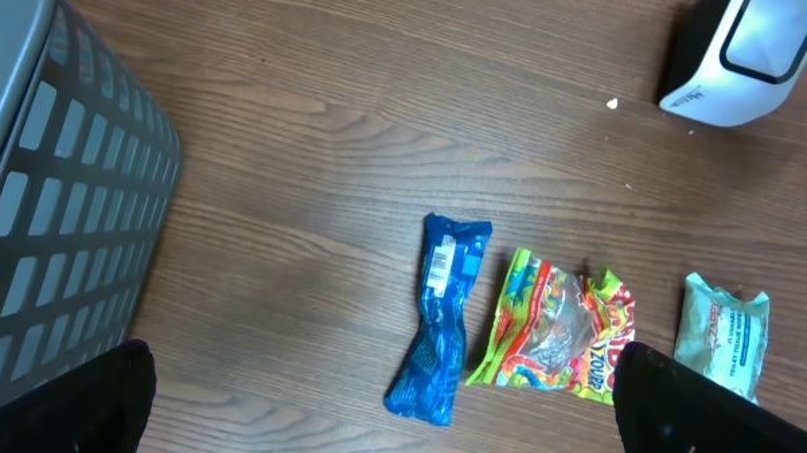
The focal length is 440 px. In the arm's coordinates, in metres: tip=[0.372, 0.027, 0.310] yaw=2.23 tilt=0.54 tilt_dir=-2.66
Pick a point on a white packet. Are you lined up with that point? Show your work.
White packet: at (721, 343)
Going straight down, the gripper lands at: (341, 271)
Gap right in the picture ≈ 0.344 m
Gap up in the picture ≈ -0.062 m
Picture right, in the arm's axes = (cos(yaw), sin(yaw)) = (cos(2.23), sin(2.23)) = (-0.612, 0.790)
Picture up, in the arm's axes = (-sin(yaw), cos(yaw)) = (-0.790, -0.612)
Move = gap right × picture right + gap up × picture up = 0.344 × (-0.612, 0.790) + (-0.062) × (-0.790, -0.612) = (-0.162, 0.310) m
Goal = tip + move = (0.372, 0.027) + (-0.162, 0.310) = (0.210, 0.337) m
Distance to move = √((-0.162)² + 0.310²) = 0.350 m
Lined up (within 0.02 m)? 0.350 ≥ 0.02, so no
